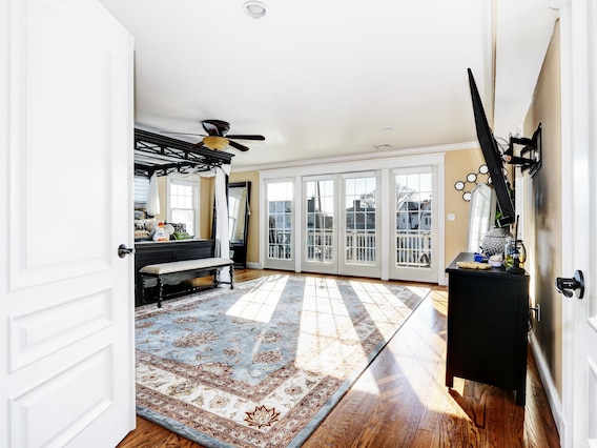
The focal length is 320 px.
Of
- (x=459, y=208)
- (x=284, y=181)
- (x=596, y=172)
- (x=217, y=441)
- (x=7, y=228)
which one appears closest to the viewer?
(x=596, y=172)

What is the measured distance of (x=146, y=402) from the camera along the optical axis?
75.6 inches

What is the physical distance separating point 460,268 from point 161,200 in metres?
6.55

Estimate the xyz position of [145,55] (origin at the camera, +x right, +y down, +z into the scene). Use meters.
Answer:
(-1.21, -1.34, 2.63)

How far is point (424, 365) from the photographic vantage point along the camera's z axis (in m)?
2.38

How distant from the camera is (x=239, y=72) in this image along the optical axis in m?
2.88

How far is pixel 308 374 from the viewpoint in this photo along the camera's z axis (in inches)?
88.5

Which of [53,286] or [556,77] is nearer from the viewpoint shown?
[53,286]

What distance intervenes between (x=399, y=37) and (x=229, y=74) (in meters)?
1.48

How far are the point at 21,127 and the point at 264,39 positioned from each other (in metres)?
1.74

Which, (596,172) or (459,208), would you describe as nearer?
(596,172)

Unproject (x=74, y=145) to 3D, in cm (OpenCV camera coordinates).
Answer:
(-88, -31, 131)

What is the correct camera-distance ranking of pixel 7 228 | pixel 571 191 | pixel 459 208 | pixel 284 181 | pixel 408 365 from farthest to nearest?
pixel 284 181
pixel 459 208
pixel 408 365
pixel 571 191
pixel 7 228

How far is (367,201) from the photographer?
246 inches

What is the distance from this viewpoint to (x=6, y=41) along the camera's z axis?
1055 mm

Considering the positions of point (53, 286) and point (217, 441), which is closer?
point (53, 286)

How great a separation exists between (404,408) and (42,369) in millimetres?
1720

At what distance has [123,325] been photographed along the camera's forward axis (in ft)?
5.22

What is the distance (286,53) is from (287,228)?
193 inches

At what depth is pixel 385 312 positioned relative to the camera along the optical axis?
3.78 meters

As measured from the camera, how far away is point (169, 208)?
286 inches

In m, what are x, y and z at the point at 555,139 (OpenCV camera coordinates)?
(1.44, -0.47, 1.76)

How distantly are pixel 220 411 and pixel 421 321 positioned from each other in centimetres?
242
